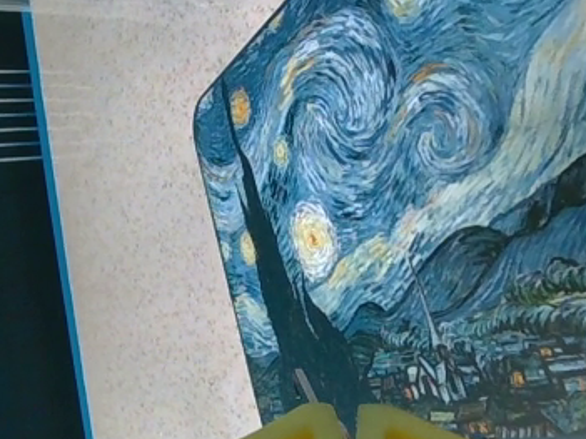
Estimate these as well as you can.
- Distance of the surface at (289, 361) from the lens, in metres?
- 0.209 metres
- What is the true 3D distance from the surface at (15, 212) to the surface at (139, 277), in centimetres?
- 33.6 centimetres
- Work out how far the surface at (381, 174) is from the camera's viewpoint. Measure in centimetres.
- 16.1 centimetres
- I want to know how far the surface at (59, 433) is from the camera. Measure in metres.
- 0.799 metres
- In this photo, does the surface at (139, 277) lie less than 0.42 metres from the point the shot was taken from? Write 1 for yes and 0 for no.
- 0
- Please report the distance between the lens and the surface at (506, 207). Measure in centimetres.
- 12.9 centimetres
